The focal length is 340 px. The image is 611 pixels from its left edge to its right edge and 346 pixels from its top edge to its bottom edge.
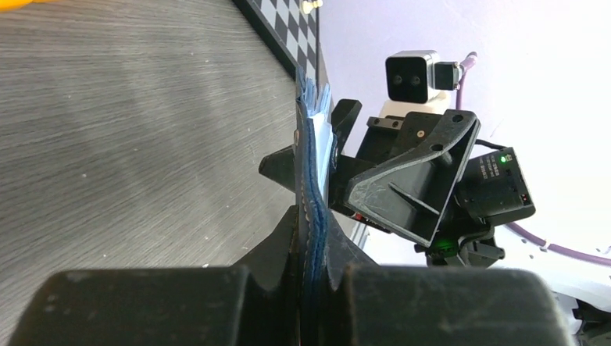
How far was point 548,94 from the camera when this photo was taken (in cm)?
63.3

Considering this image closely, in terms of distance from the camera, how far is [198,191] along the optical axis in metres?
0.309

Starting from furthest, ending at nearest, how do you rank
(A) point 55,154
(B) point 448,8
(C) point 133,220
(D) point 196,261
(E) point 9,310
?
(B) point 448,8, (D) point 196,261, (C) point 133,220, (A) point 55,154, (E) point 9,310

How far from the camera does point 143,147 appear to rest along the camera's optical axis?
25.9 centimetres

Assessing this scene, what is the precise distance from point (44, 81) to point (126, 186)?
8.0 cm

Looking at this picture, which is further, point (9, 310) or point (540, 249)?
point (540, 249)

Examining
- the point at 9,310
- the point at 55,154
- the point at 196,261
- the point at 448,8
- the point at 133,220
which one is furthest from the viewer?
the point at 448,8

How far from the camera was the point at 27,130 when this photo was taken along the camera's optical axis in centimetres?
18.8

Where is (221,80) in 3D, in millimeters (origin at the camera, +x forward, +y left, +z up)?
(364, 90, 100)

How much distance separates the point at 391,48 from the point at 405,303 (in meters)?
0.731

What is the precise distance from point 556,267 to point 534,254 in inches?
1.14

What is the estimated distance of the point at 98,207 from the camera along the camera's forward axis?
0.220 metres

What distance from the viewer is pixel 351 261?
8.6 cm

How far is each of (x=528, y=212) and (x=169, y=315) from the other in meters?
0.341

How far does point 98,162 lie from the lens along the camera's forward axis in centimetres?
22.4

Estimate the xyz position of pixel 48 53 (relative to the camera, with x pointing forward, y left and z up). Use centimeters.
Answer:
(20.4, 15.4, 7.2)

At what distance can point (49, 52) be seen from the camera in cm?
20.4

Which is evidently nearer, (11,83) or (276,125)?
(11,83)

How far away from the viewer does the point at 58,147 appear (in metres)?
0.202

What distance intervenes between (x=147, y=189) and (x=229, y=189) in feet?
0.338

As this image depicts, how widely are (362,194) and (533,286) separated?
0.158m

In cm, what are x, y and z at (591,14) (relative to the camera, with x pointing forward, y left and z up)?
(57.4, -50.2, 27.9)

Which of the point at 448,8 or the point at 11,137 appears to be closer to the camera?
the point at 11,137
